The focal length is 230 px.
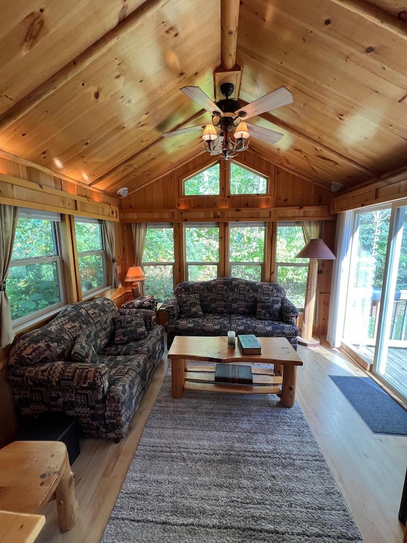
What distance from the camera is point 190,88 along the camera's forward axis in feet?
5.22

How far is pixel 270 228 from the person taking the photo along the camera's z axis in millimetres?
4211

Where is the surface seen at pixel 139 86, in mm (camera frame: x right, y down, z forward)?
(-582, -1681, 2059)

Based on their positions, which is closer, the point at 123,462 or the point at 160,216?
the point at 123,462

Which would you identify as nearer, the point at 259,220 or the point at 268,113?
the point at 268,113

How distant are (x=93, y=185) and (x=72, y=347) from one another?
7.75ft

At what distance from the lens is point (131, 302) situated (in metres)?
3.85

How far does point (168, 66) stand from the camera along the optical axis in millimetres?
2016

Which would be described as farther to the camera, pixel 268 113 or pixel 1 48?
pixel 268 113

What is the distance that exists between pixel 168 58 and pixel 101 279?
125 inches

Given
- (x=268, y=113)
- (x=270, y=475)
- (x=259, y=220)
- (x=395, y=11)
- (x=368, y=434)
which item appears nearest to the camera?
(x=395, y=11)

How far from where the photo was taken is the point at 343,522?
1.41m

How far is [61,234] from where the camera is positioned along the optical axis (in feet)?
9.61

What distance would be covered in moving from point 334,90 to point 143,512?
346cm

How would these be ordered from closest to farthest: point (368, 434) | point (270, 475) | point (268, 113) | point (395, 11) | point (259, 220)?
point (395, 11) < point (270, 475) < point (368, 434) < point (268, 113) < point (259, 220)

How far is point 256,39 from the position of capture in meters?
1.87

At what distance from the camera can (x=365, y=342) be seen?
3.39 m

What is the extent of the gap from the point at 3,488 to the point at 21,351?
1114mm

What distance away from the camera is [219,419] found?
2.24 meters

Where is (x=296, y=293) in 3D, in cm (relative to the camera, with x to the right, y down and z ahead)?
(177, 43, 433)

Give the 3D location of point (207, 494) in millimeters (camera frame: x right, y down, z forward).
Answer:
(29, 1540, 1559)

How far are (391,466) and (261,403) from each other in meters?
1.10

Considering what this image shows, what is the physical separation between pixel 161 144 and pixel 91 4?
1.90 metres
